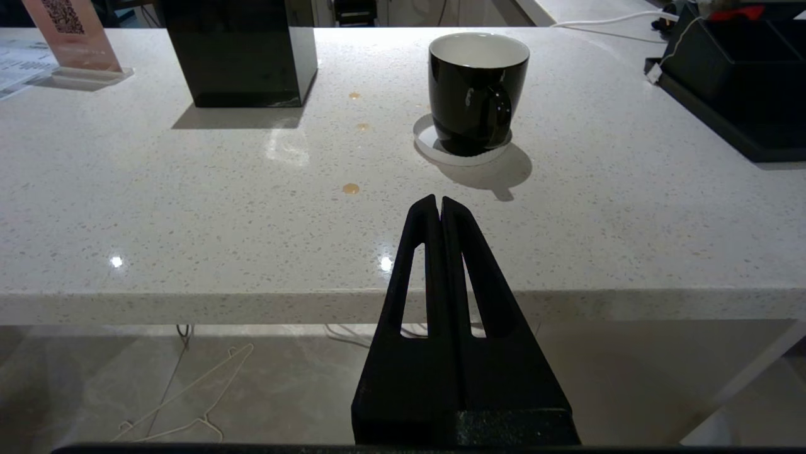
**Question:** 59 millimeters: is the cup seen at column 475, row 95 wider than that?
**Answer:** yes

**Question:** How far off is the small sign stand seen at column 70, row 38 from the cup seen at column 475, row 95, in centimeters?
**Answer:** 55.0 centimeters

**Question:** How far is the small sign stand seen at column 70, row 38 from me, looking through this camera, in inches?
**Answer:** 21.1 inches

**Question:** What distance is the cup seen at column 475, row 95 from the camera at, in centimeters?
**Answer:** 35.1 centimeters

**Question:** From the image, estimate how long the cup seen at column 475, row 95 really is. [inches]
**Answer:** 4.8 inches

